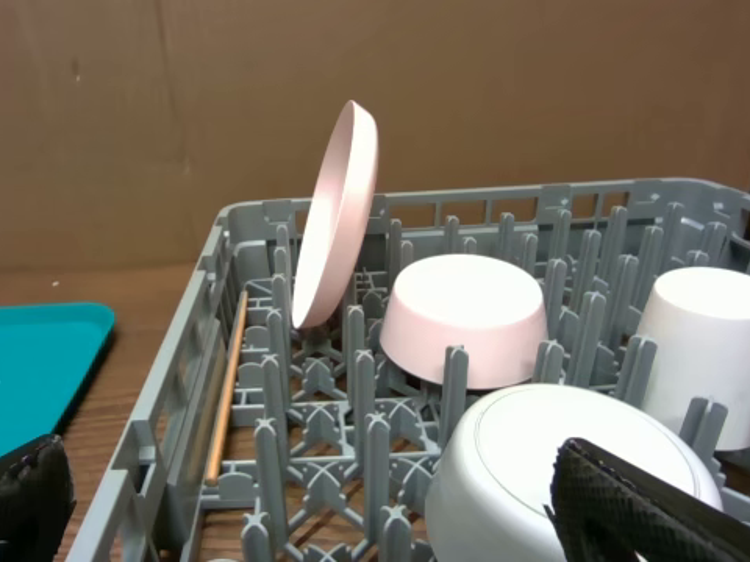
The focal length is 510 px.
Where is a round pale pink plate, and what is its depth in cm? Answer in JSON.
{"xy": [336, 259], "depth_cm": 32.4}
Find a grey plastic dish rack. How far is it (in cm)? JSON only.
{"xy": [680, 224], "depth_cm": 50.3}
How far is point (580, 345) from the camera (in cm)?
35.5
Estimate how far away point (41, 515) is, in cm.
8.5
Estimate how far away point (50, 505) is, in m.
0.089
